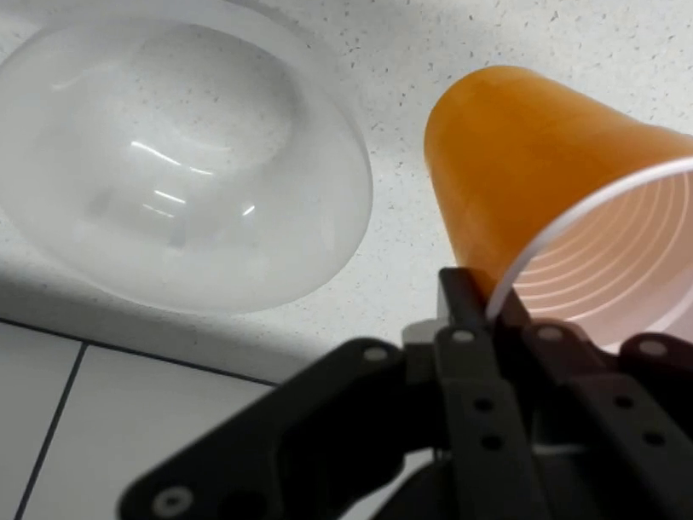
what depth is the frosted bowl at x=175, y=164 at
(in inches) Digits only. 16.3
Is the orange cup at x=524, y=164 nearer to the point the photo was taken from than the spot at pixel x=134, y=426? Yes
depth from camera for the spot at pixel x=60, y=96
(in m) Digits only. 0.334
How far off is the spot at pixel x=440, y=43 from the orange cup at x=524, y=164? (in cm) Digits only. 21.5
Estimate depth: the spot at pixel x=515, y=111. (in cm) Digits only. 19.0
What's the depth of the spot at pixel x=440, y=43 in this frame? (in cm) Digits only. 35.4
